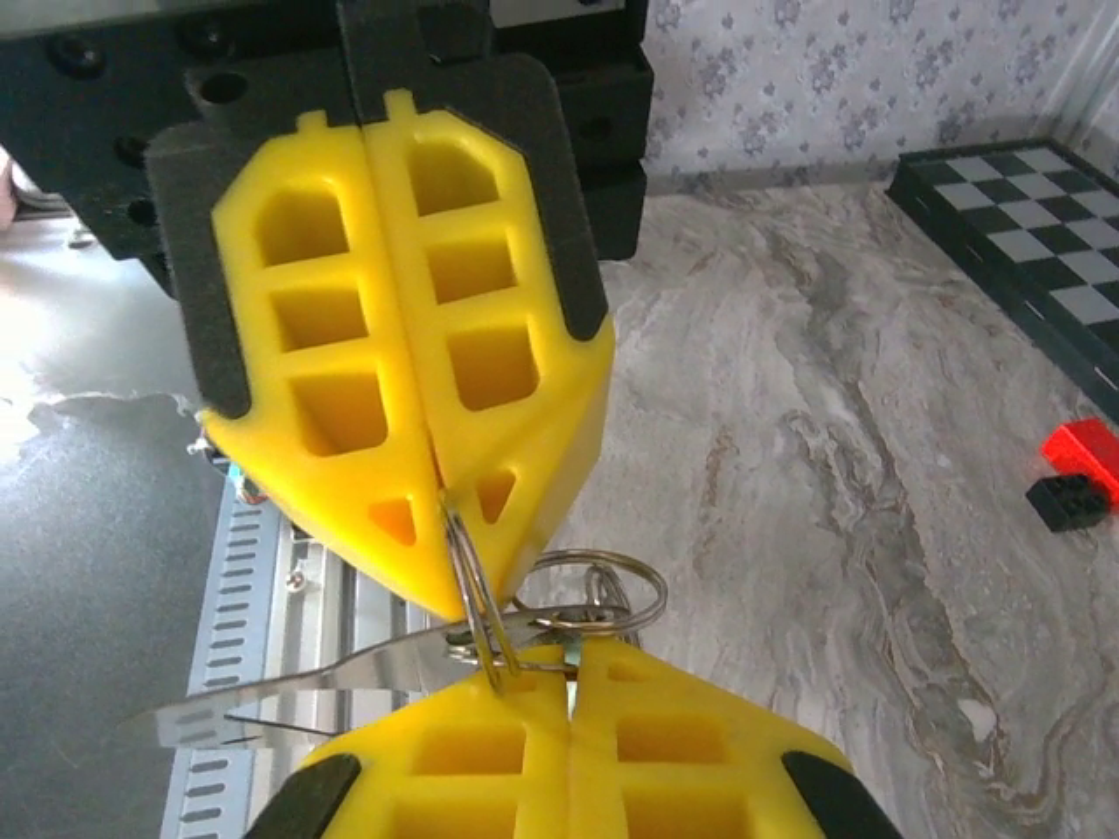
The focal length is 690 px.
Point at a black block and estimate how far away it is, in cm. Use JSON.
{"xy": [1070, 502], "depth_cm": 43.5}
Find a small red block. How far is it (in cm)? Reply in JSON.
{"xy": [1081, 446], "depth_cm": 45.1}
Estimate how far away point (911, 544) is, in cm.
43.5
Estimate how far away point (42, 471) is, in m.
0.456
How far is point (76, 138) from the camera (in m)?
0.098
